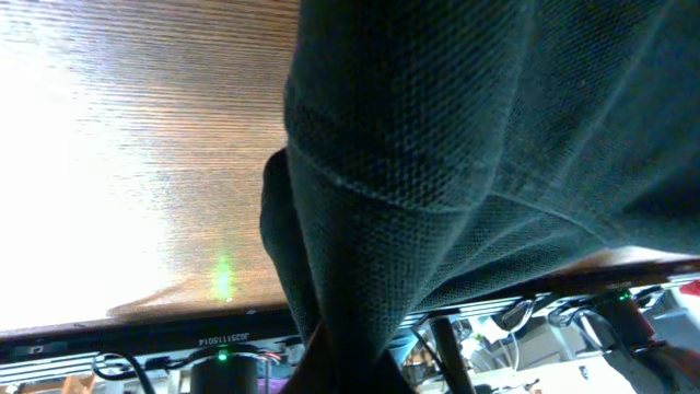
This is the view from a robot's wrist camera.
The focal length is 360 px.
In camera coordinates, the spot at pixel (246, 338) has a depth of 34.1 centimeters.
